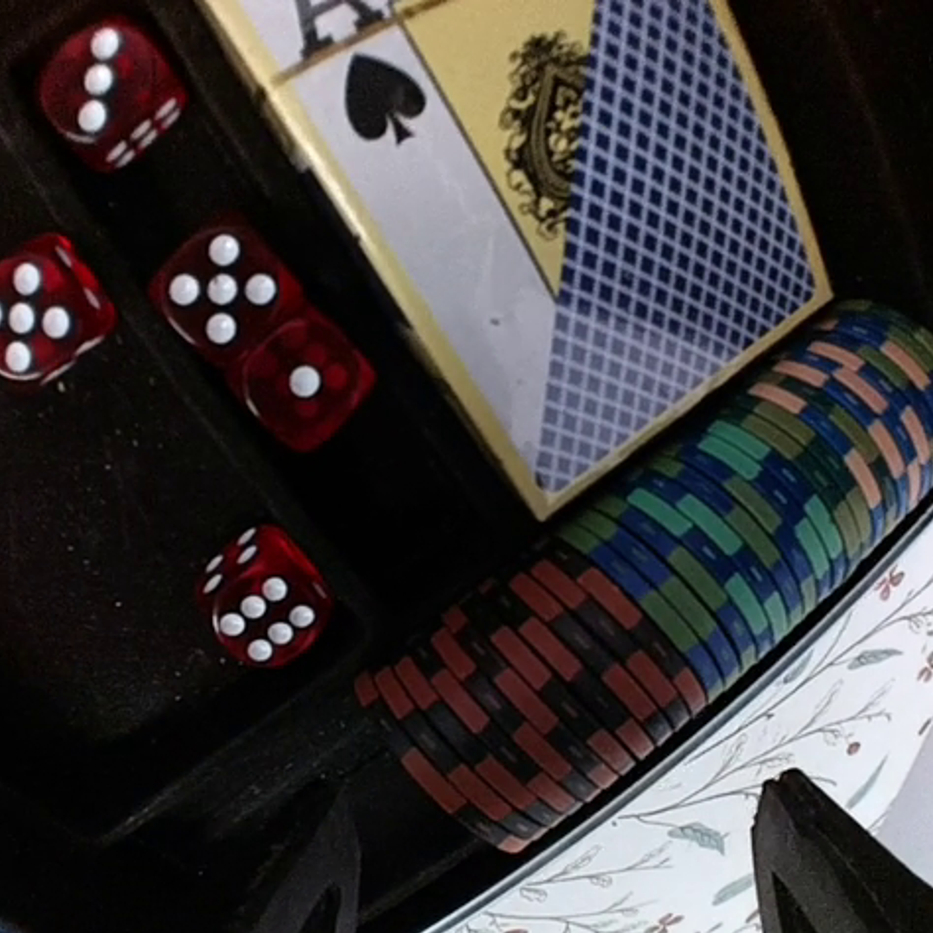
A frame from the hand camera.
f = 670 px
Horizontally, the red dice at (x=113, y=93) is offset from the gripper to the left.
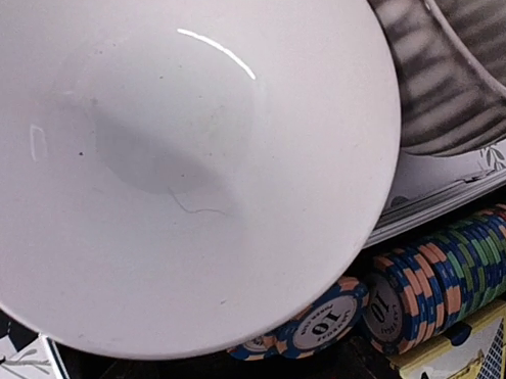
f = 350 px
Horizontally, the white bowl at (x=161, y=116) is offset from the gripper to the left.
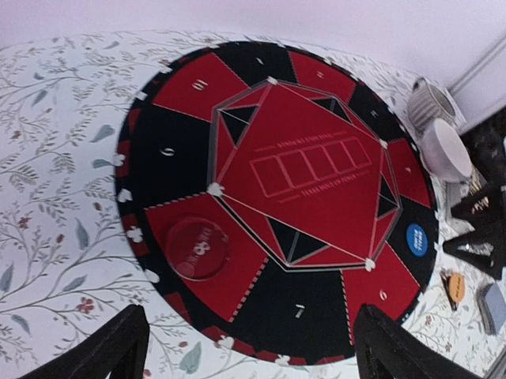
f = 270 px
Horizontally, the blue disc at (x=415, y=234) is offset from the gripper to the right.
